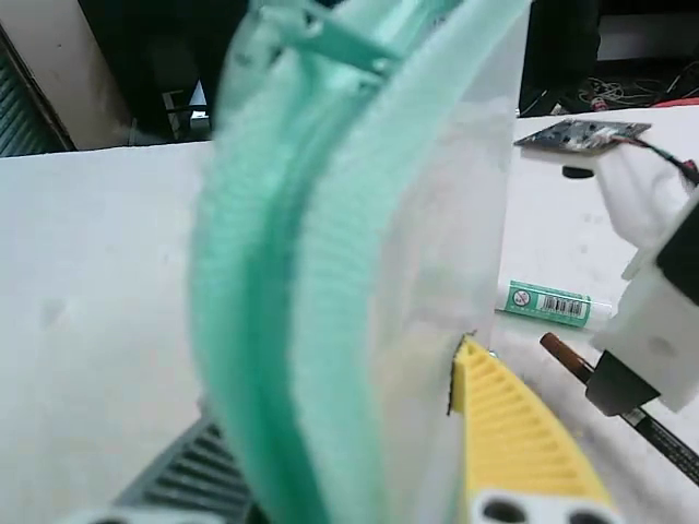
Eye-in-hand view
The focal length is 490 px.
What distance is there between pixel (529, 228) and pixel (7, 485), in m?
I get 0.360 meters.

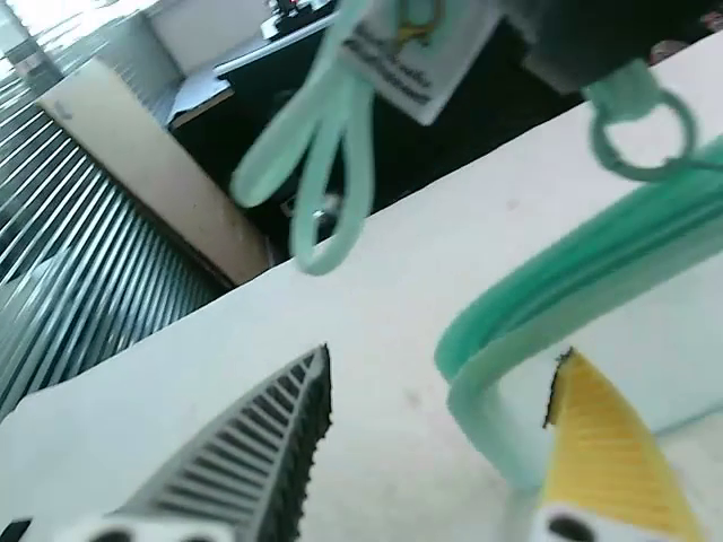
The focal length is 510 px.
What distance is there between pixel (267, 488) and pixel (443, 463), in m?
I get 0.255 meters.

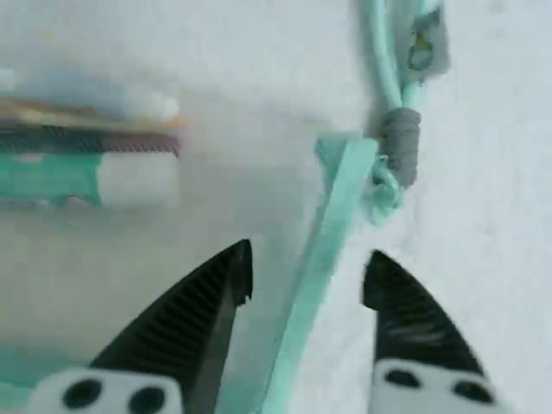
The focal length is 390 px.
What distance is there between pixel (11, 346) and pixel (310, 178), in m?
I get 0.141 meters.

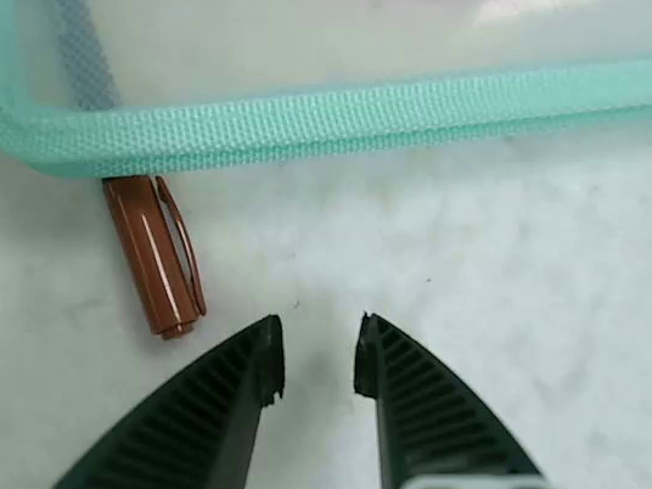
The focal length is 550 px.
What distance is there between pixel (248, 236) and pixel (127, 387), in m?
I get 0.057 meters.

